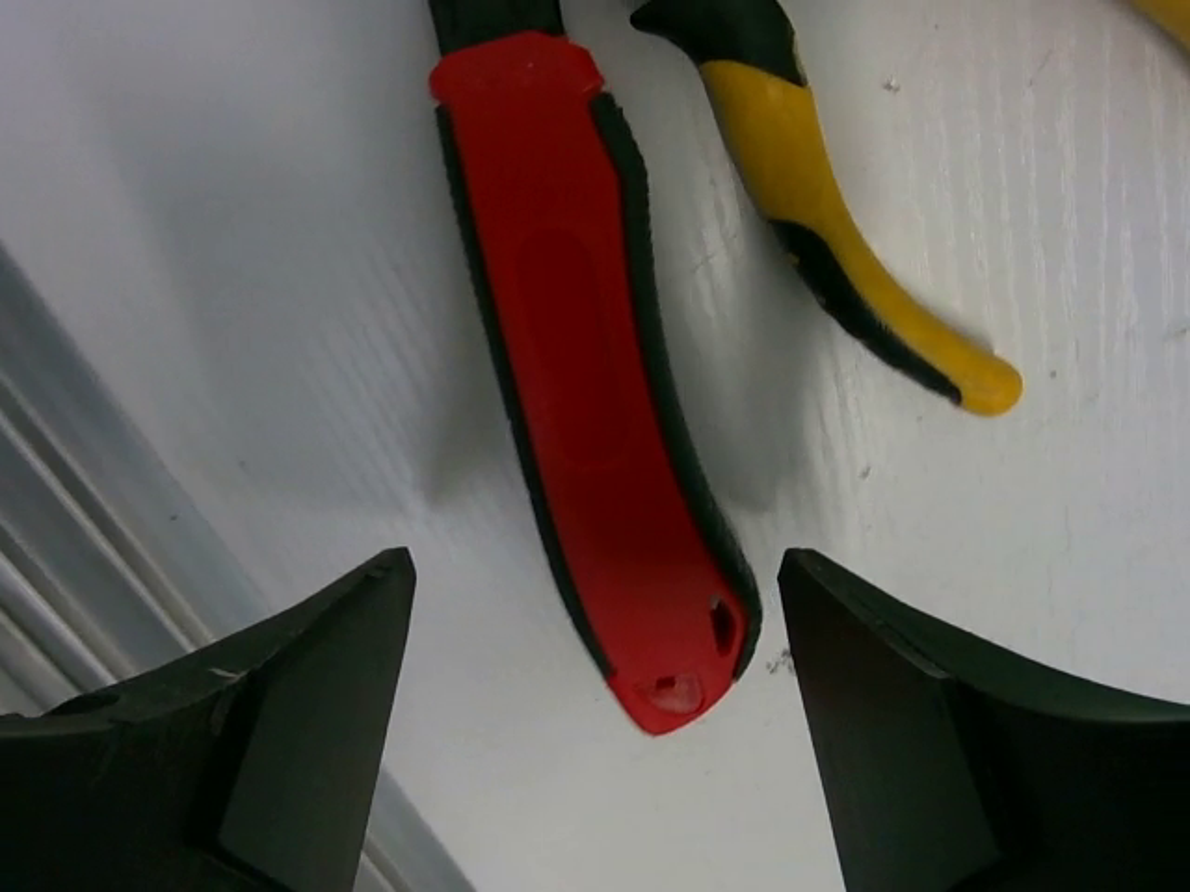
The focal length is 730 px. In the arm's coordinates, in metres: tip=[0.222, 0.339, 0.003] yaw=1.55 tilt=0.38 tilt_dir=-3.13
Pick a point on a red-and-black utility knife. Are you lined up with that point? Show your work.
Red-and-black utility knife: pixel (543, 158)
Spot straight below the gripper: (594, 565)
Offset right in the image ≈ -0.007 m
Offset up in the image ≈ 0.077 m
Image right, in the arm's axes = (cos(yaw), sin(yaw)) = (cos(1.55), sin(1.55)) = (0.021, 1.000)
Image up, in the arm's axes = (-sin(yaw), cos(yaw)) = (-1.000, 0.021)
Move = offset right × image right + offset up × image up = -0.007 × (0.021, 1.000) + 0.077 × (-1.000, 0.021) = (-0.077, -0.005) m
Goal = tip + move = (0.222, 0.339) + (-0.077, -0.005) = (0.145, 0.334) m
Length of the move = √((-0.077)² + (-0.005)²) = 0.077 m
Lined up (within 0.02 m)? 0.077 ≥ 0.02, so no
